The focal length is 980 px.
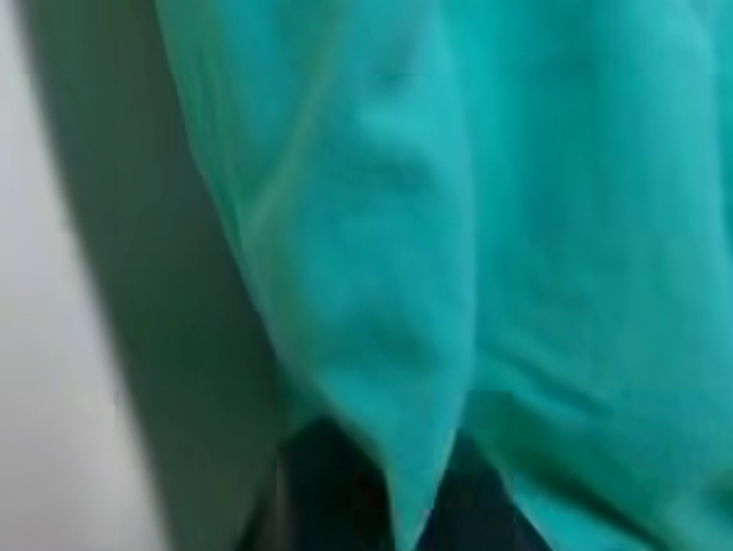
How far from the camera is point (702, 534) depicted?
0.342ft

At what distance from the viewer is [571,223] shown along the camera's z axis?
9.4 centimetres

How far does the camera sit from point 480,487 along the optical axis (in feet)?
0.232

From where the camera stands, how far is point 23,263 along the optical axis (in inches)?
4.56

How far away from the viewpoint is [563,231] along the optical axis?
9.4 centimetres

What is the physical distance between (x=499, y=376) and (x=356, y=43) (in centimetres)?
3.7

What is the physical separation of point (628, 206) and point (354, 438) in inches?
1.50

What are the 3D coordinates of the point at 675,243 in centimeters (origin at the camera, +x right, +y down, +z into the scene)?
(2.8, -0.3, 9.4)

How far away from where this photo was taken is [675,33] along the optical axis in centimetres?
9.5

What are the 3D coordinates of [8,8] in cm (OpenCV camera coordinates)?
(-4.5, -3.4, 12.1)

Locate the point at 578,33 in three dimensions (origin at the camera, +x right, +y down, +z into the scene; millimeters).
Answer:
(19, -22, 94)

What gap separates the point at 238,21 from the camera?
8.0 centimetres

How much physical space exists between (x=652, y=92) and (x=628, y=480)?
37mm

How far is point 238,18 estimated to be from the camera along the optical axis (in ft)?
0.263

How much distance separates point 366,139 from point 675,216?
0.037 m

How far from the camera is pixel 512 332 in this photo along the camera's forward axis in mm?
94
